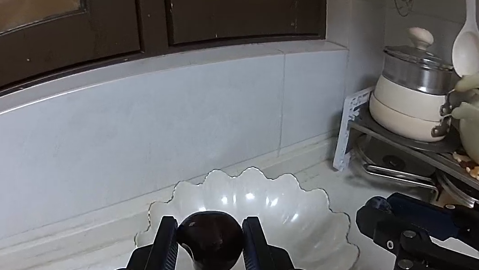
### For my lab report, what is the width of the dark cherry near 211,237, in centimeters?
In reality, the dark cherry near 211,237 is 2.5 cm wide.

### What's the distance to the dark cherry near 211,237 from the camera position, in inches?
The distance between the lens and the dark cherry near 211,237 is 4.3 in.

